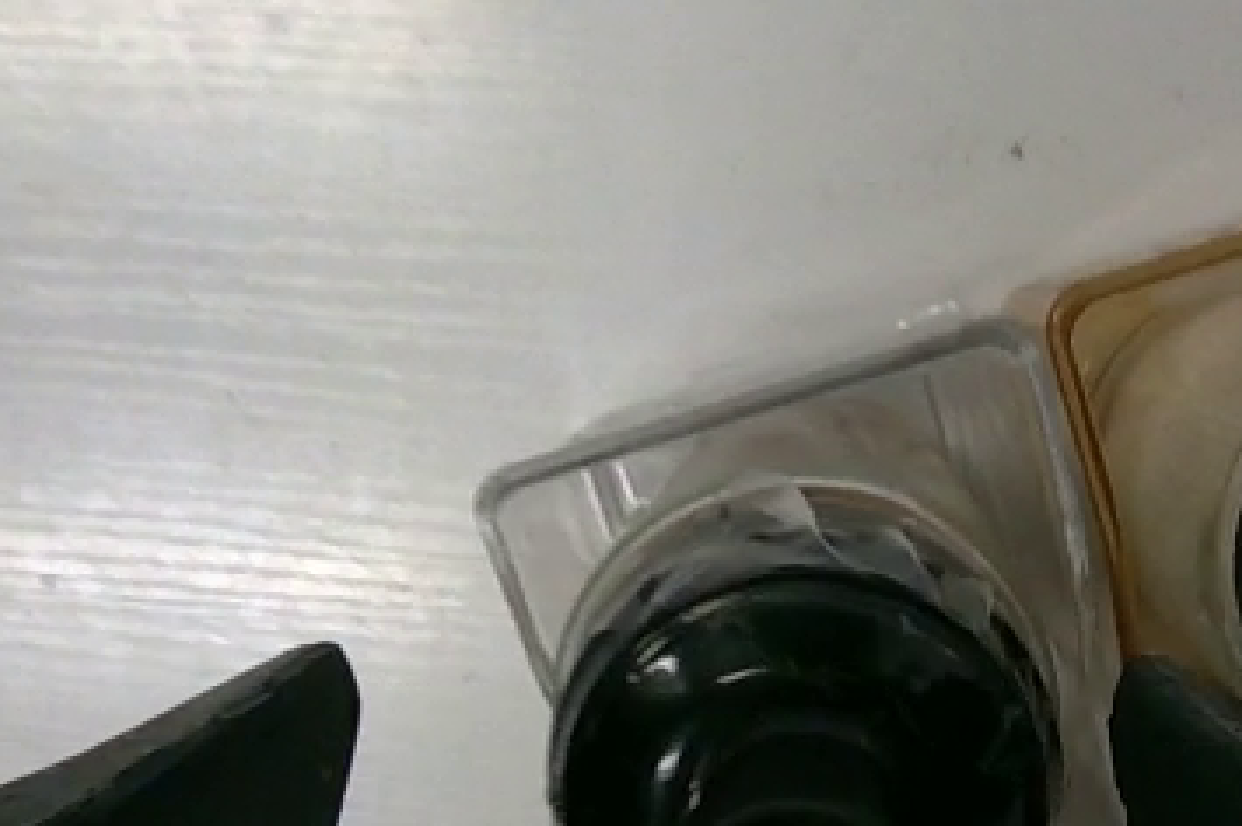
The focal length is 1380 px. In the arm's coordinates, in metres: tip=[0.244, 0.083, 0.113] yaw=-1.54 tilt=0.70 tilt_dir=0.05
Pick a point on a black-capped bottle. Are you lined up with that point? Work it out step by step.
Black-capped bottle: pixel (802, 771)
Spot straight below the gripper: (728, 681)
Gap right in the picture ≈ 0.008 m
Gap up in the picture ≈ 0.001 m
Picture right, in the arm's axes = (cos(yaw), sin(yaw)) = (cos(-1.54), sin(-1.54)) = (0.031, -1.000)
Picture up, in the arm's axes = (-sin(yaw), cos(yaw)) = (1.000, 0.031)
Move = gap right × picture right + gap up × picture up = 0.008 × (0.031, -1.000) + 0.001 × (1.000, 0.031) = (0.001, -0.008) m
New position = tip + move = (0.244, 0.083) + (0.001, -0.008) = (0.245, 0.075) m
Length of the move = √(0.001² + (-0.008)²) = 0.008 m
Lined up (within 0.02 m)? 0.008 < 0.02, so yes
